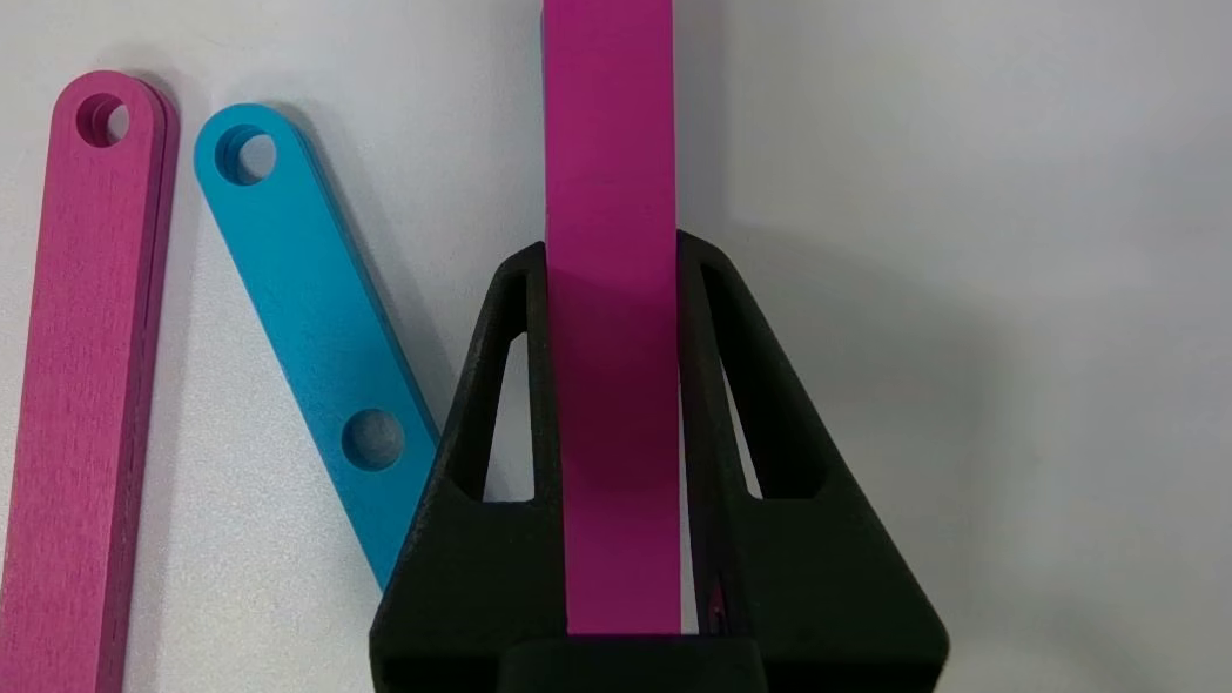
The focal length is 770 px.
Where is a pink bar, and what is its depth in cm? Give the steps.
Location: (87, 396)
Endpoints: (23, 382), (151, 395)
Size in pixels = √((151 − 23)² + (395 − 382)²) = 129 px
True size ≈ 2.0 cm
Distance = focal length × true size / size in pixels = 770 × 2.0 / 129 = 11.9 cm
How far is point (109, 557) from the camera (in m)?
0.124
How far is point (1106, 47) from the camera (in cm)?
12.5
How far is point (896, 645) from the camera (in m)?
0.067
